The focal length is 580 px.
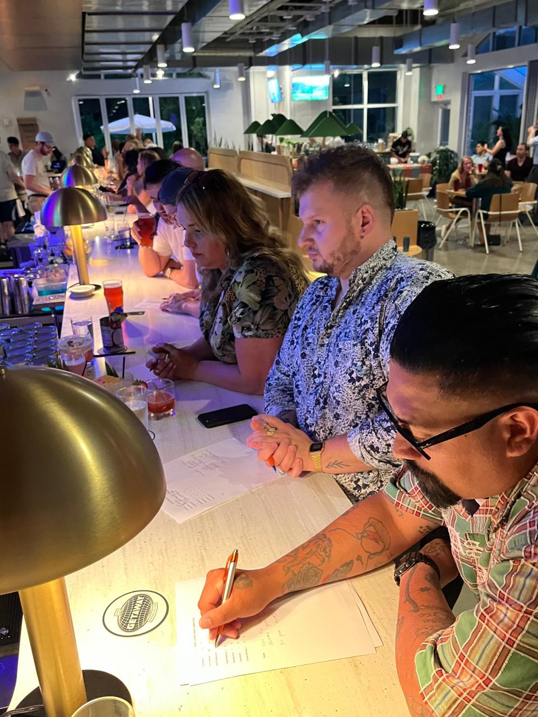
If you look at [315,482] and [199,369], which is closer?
[315,482]

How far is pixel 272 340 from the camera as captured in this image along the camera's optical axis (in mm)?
2059

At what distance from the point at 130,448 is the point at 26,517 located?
0.11 m

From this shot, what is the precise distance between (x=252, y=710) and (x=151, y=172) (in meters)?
3.76

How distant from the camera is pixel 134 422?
0.60 meters

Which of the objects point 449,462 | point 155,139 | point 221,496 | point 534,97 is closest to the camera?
point 449,462

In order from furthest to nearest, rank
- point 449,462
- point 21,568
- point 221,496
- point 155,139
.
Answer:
point 155,139
point 221,496
point 449,462
point 21,568

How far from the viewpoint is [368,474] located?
1.58m

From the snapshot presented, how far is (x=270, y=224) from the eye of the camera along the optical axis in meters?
2.40

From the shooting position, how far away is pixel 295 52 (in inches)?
585

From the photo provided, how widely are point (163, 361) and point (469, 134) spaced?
15.3m

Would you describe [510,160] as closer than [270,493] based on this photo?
No

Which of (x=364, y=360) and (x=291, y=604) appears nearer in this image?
(x=291, y=604)

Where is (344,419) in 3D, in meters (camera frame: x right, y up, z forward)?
(0.21, -0.17, 1.61)

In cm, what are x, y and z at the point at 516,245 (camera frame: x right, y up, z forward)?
(369, 168, 862)

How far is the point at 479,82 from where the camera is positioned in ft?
47.5

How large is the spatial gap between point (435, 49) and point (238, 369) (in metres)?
16.1

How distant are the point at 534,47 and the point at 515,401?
1385cm

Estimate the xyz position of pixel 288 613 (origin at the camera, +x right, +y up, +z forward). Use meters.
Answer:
(0.04, -0.48, 1.09)

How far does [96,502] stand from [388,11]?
430 inches

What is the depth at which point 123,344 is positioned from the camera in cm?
244

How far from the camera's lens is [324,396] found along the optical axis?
1.64m

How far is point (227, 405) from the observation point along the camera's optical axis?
1974 millimetres
